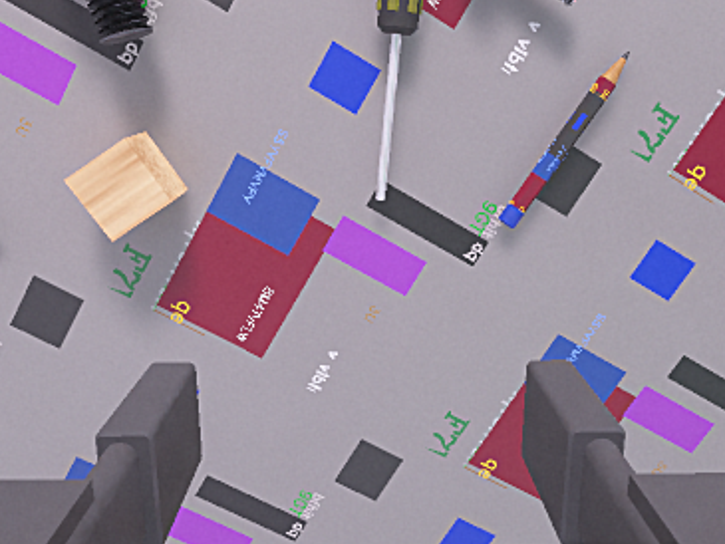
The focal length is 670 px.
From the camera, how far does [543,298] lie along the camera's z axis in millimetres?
386

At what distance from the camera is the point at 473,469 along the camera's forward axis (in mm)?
418

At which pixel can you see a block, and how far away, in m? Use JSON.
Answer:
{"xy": [126, 185], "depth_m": 0.326}

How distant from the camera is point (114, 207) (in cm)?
32.9

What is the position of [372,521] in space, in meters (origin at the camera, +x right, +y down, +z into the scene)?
(0.007, 0.158, 0.427)

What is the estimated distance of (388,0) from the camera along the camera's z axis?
1.051 feet

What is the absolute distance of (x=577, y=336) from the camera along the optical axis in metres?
0.394

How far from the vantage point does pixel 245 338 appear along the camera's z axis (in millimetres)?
389

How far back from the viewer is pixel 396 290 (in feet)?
1.256

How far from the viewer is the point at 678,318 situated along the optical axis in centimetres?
39.2

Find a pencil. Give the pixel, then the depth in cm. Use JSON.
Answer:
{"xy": [563, 143], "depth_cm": 35.1}
